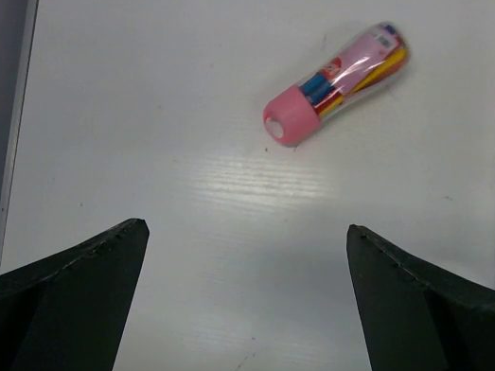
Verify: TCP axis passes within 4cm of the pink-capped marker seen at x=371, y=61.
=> no
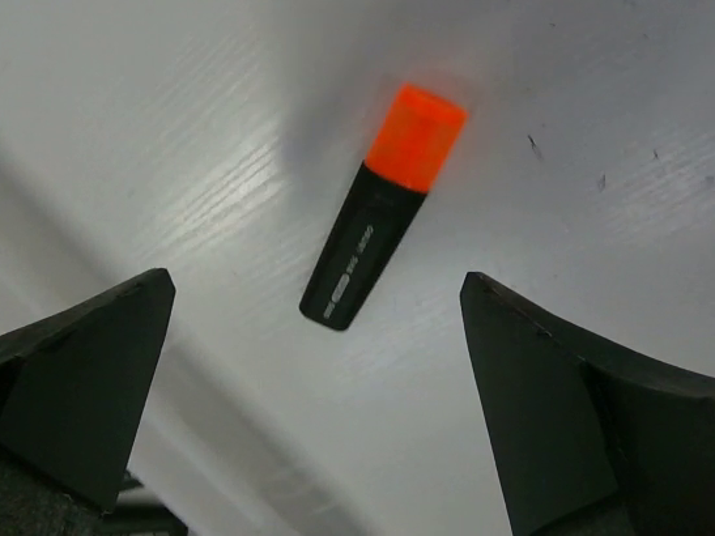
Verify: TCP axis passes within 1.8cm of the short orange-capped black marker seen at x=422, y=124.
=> no
